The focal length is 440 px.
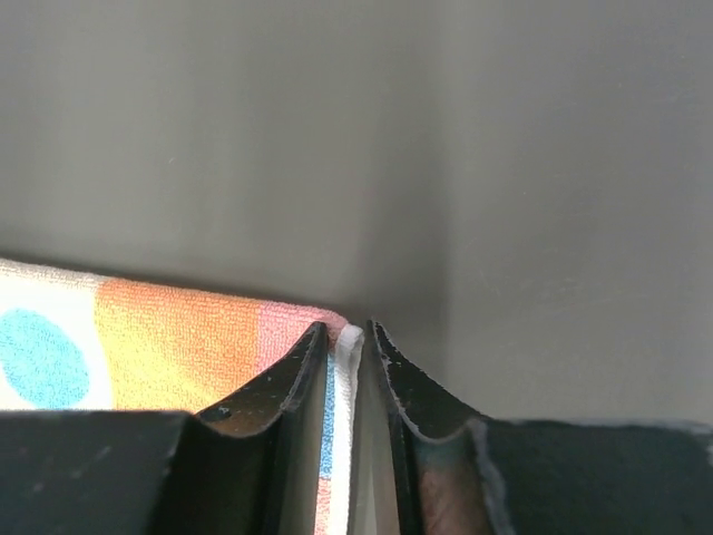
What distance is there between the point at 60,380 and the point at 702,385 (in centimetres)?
22.6

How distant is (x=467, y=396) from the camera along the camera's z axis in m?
0.146

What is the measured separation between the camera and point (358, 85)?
5.43 inches

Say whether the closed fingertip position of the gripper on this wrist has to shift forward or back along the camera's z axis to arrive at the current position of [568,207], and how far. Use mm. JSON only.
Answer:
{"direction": "back", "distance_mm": 19}

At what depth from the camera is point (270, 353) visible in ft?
0.496

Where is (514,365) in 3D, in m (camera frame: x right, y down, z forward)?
(0.051, 0.030, 0.141)

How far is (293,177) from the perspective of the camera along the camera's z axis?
0.147m

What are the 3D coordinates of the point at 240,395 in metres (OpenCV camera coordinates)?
(-0.023, 0.024, 0.085)

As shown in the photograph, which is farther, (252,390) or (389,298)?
(389,298)

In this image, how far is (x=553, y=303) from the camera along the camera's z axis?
13.6cm

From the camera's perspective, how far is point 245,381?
156mm

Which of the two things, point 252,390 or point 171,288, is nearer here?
point 252,390

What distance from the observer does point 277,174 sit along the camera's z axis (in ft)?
0.485

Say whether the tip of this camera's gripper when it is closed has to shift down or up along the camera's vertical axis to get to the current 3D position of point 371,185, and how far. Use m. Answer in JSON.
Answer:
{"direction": "up", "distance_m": 0.048}

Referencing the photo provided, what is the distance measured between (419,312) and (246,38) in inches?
4.21

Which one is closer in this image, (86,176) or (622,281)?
(622,281)

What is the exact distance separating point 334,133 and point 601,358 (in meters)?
0.110

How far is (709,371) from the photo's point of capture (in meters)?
0.129

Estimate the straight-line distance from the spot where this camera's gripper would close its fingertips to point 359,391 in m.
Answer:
0.023

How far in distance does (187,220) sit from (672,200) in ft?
0.511

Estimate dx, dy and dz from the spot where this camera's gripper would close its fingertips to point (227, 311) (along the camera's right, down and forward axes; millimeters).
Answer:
(-41, -6, 2)

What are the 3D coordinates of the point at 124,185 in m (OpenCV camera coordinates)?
(-0.086, -0.032, 0.161)

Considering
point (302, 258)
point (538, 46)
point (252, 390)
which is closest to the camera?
point (252, 390)

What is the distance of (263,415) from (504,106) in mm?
110

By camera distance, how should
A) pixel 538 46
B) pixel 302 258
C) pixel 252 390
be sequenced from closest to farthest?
pixel 252 390 < pixel 538 46 < pixel 302 258

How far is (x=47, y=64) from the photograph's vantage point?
160mm

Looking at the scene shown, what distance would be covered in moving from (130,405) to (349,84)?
5.65 inches
